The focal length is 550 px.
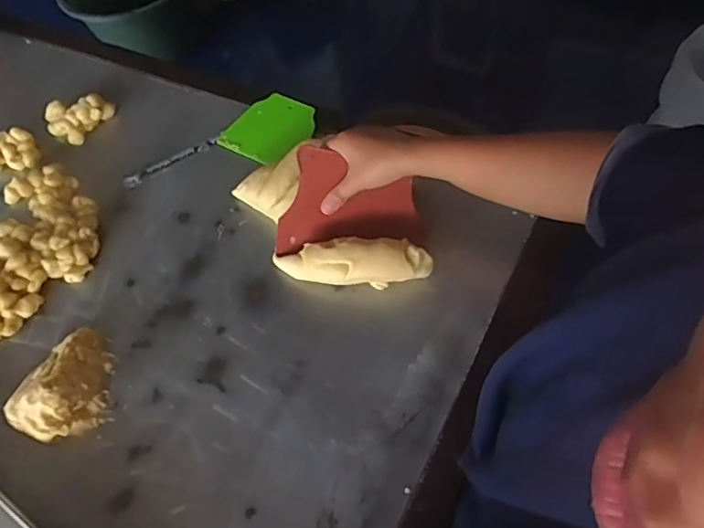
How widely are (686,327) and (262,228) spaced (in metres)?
0.498

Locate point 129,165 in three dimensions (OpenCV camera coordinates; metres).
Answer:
(-0.356, -0.157, 0.876)

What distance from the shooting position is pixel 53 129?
31.42 inches

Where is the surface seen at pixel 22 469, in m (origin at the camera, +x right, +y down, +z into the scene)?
(-0.320, 0.200, 0.533)

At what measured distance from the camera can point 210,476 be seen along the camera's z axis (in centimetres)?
52.9

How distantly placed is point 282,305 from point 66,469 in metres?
0.265

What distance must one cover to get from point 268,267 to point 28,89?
546mm

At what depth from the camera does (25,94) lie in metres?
0.858

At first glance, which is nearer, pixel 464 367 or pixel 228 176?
pixel 464 367

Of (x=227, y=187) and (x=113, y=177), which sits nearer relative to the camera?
(x=227, y=187)

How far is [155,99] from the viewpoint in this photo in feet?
2.819

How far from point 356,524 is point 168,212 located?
433 millimetres

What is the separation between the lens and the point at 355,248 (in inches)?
23.45

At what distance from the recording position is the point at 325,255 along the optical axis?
1.985ft

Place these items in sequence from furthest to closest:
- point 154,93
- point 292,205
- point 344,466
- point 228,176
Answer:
point 154,93 > point 228,176 > point 292,205 > point 344,466

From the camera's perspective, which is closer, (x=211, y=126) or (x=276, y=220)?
(x=276, y=220)

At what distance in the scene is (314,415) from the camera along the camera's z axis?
0.551m

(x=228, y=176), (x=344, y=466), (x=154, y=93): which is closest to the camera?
(x=344, y=466)

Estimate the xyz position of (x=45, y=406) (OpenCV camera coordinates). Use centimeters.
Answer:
(-30.7, 14.2, 54.7)

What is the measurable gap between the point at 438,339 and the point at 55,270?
18.27 inches

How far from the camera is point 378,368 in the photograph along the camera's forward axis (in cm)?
56.4

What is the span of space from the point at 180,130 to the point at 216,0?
157.5cm

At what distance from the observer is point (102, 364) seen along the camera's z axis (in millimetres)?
603
